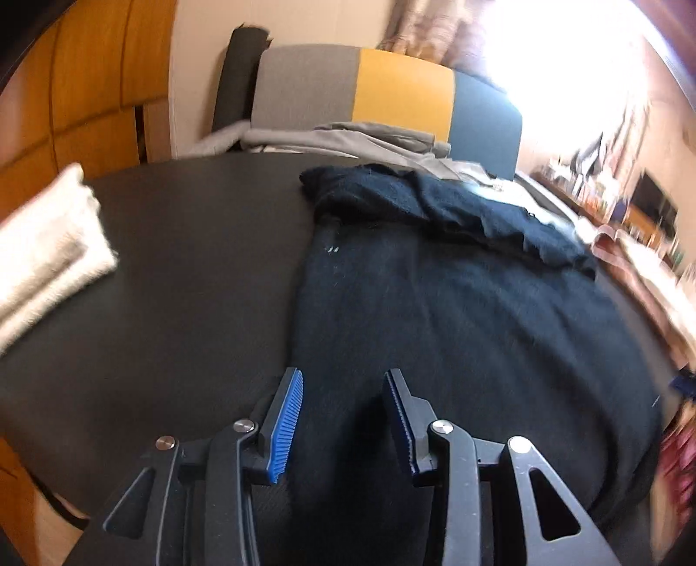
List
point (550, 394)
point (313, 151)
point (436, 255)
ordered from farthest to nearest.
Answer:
point (313, 151) → point (436, 255) → point (550, 394)

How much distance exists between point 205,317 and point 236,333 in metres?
0.027

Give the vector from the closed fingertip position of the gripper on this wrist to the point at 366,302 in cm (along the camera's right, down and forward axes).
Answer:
(1.5, -3.5, 4.2)

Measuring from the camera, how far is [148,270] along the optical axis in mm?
181

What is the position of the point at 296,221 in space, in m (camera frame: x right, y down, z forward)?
(-0.046, -0.080, 0.254)

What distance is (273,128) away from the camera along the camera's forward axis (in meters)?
0.813

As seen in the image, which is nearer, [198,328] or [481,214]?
[198,328]

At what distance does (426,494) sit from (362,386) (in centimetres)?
6.6

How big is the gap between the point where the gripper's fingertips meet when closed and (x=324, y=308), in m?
0.048

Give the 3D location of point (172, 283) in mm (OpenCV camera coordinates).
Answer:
(-130, -15, 174)

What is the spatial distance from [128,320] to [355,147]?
2.461 feet

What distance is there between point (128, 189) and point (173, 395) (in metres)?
0.400

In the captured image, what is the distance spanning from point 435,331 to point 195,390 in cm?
14.8

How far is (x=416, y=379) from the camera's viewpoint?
0.140 meters

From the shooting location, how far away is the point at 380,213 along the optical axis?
23.6 cm

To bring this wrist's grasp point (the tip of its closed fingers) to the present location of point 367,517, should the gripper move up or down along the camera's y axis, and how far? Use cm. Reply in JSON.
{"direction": "down", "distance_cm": 6.1}

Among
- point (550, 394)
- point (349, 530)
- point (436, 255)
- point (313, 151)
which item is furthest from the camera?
point (313, 151)

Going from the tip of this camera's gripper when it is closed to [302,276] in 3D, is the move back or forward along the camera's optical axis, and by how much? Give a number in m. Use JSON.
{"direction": "forward", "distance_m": 0.059}

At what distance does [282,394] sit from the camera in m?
0.099

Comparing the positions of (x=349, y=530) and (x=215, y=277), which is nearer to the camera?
(x=349, y=530)

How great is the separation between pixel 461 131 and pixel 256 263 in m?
1.048

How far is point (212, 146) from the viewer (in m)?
0.547

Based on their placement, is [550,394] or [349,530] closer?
[349,530]

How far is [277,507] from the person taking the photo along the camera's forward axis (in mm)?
88

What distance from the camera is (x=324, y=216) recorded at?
0.791ft

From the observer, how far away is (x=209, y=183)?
315 mm

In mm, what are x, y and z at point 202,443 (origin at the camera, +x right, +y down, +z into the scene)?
(-47, 48, 72)
